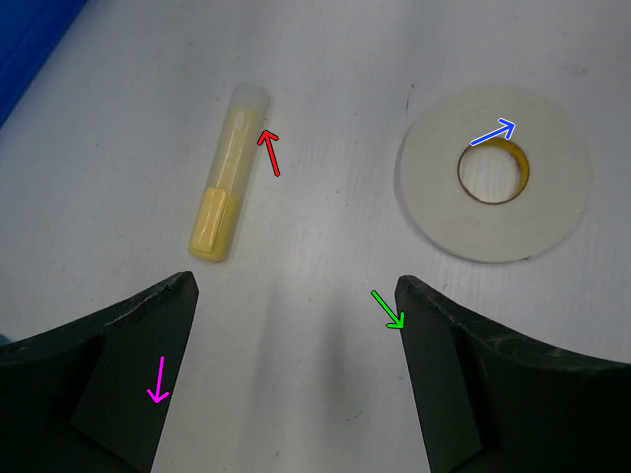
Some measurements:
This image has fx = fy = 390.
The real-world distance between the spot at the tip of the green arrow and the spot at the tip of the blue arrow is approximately 16 cm.
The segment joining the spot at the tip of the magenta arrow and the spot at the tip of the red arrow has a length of 19 cm.
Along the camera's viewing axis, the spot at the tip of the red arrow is 26 cm out.
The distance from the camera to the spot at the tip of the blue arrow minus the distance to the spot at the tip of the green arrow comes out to 9 cm.
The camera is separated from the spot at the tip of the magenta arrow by 12 cm.
